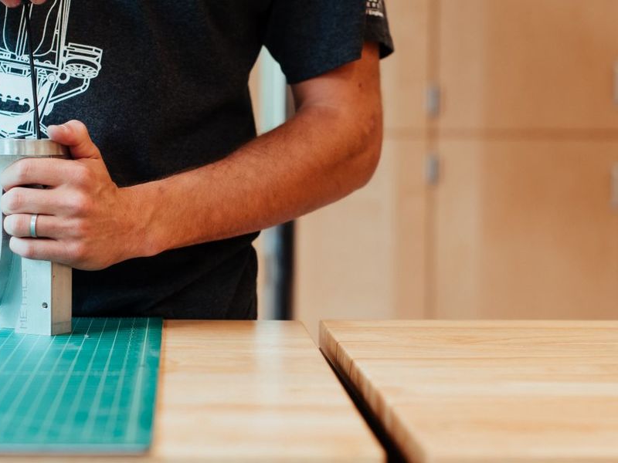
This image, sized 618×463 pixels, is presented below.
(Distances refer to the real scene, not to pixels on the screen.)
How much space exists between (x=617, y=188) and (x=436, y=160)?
1.71 ft

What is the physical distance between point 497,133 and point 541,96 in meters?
0.16

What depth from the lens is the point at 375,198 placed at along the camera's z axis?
250 centimetres

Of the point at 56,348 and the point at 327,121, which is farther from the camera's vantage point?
the point at 327,121

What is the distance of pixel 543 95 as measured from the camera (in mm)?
2504

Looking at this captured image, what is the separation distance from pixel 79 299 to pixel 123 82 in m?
0.26

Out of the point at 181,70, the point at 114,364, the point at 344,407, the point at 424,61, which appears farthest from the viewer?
the point at 424,61

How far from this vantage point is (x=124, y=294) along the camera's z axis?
1024 mm

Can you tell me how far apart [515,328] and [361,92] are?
1.30 feet

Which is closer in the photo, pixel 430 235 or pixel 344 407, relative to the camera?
pixel 344 407

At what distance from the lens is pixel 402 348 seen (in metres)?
0.81

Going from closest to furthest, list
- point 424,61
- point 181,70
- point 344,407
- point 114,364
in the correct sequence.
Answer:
point 344,407
point 114,364
point 181,70
point 424,61

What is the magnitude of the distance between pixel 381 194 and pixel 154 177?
4.94 feet

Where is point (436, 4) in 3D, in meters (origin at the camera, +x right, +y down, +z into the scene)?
(0.35, -0.63, 2.45)

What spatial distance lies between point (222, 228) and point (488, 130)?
1635 millimetres

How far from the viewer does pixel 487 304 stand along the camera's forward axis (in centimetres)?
252

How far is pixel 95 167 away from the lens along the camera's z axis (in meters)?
0.82

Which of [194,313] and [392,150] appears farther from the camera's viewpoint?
[392,150]

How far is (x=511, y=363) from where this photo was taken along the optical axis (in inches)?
29.7

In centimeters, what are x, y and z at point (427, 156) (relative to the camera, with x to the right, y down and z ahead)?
(33, -21, 249)

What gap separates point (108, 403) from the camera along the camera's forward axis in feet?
1.91

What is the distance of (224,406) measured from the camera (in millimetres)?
596

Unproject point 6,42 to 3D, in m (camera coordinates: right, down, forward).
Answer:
(-0.35, -0.22, 0.99)
